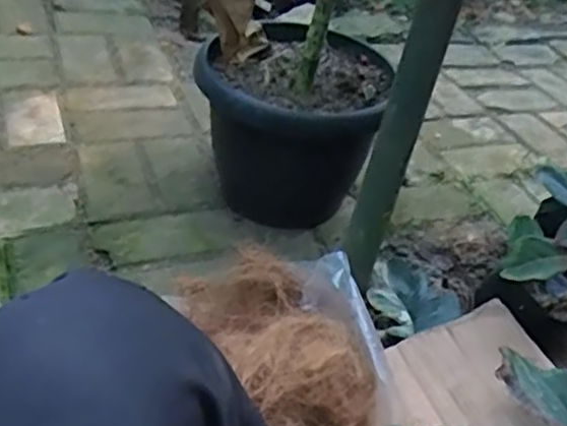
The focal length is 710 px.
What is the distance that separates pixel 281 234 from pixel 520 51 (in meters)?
1.10

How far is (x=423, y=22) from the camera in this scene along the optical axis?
765 millimetres

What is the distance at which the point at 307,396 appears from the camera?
2.017 ft

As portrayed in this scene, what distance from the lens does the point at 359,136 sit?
0.95m

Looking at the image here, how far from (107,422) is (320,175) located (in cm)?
77.3

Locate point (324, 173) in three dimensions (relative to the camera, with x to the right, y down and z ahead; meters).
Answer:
(0.057, -0.055, 0.985)

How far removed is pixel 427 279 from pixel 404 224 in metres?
0.17

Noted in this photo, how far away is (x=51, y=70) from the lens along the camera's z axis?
134.6 centimetres

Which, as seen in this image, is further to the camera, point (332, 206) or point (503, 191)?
point (503, 191)

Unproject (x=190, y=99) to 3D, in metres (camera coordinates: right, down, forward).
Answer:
(-0.175, -0.214, 1.347)

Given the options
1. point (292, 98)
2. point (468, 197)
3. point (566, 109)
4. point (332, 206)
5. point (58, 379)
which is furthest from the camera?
point (566, 109)

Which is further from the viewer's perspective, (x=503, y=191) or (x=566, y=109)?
(x=566, y=109)

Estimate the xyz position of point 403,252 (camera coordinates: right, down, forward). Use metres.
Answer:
(0.174, 0.057, 1.023)

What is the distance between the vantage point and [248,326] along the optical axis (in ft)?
2.18

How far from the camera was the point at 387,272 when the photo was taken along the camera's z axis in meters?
0.96

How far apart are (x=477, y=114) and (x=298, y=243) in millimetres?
643

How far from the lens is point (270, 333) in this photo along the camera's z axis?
64.0 centimetres

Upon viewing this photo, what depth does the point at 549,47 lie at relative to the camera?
189.5cm

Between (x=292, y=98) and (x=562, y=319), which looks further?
(x=292, y=98)

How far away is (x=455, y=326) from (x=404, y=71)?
313 mm

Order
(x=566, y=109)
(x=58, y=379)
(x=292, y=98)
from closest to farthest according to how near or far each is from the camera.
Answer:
1. (x=58, y=379)
2. (x=292, y=98)
3. (x=566, y=109)

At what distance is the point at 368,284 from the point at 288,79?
0.32 meters

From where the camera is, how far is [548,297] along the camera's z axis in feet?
2.94
